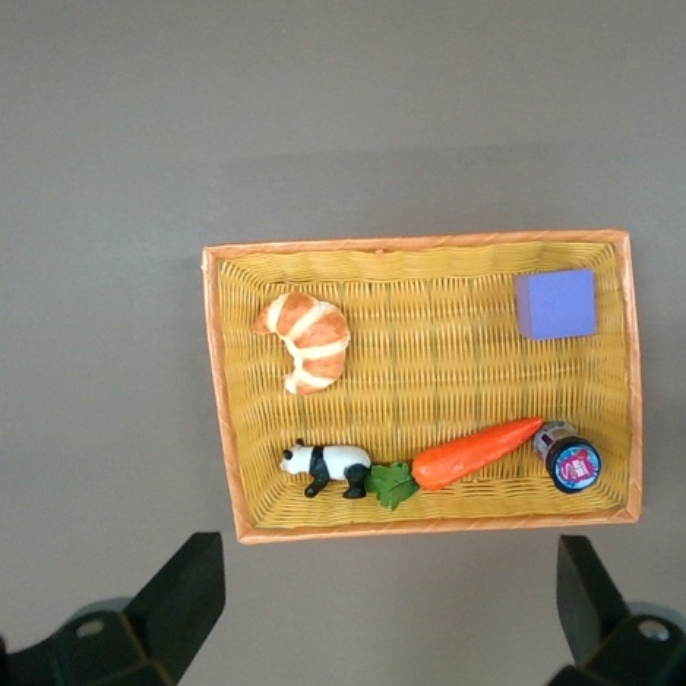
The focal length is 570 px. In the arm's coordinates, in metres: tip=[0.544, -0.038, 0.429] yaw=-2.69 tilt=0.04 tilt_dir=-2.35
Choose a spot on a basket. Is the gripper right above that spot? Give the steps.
Basket: at (442, 366)
Going straight down, the gripper lands at: (401, 383)
Error right in the picture: about 0.043 m
Error up in the picture: about 0.017 m
Picture right, in the arm's axes = (cos(yaw), sin(yaw)) = (cos(-2.69), sin(-2.69)) = (-0.900, -0.436)
Picture up, in the arm's axes = (-sin(yaw), cos(yaw)) = (0.436, -0.900)
Move = error right * picture right + error up * picture up = 0.043 * (-0.900, -0.436) + 0.017 * (0.436, -0.900) = (-0.031, -0.034) m
New position = tip + move = (0.544, -0.038) + (-0.031, -0.034) = (0.513, -0.072) m
Length of the move = sqrt((-0.031)^2 + (-0.034)^2) = 0.046 m
Lined up (within 0.02 m)? 0.046 >= 0.02, so no
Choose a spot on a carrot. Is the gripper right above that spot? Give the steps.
Carrot: at (439, 465)
Going straight down, the gripper lands at: (401, 383)
Error right in the picture: about 0.036 m
Error up in the picture: about -0.079 m
Picture right, in the arm's axes = (cos(yaw), sin(yaw)) = (cos(-2.69), sin(-2.69)) = (-0.900, -0.436)
Picture up, in the arm's axes = (-sin(yaw), cos(yaw)) = (0.436, -0.900)
Move = error right * picture right + error up * picture up = 0.036 * (-0.900, -0.436) + (-0.079) * (0.436, -0.900) = (-0.067, 0.055) m
New position = tip + move = (0.544, -0.038) + (-0.067, 0.055) = (0.477, 0.017) m
Length of the move = sqrt((-0.067)^2 + 0.055^2) = 0.087 m
Lined up (within 0.02 m)? 0.087 >= 0.02, so no
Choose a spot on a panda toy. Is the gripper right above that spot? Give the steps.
Panda toy: at (328, 464)
Going straight down, the gripper lands at: (401, 383)
Error right in the picture: about -0.075 m
Error up in the picture: about -0.075 m
Picture right, in the arm's axes = (cos(yaw), sin(yaw)) = (cos(-2.69), sin(-2.69)) = (-0.900, -0.436)
Picture up, in the arm's axes = (-sin(yaw), cos(yaw)) = (0.436, -0.900)
Move = error right * picture right + error up * picture up = -0.075 * (-0.900, -0.436) + (-0.075) * (0.436, -0.900) = (0.035, 0.100) m
New position = tip + move = (0.544, -0.038) + (0.035, 0.100) = (0.579, 0.062) m
Length of the move = sqrt(0.035^2 + 0.100^2) = 0.106 m
Lined up (within 0.02 m)? 0.106 >= 0.02, so no
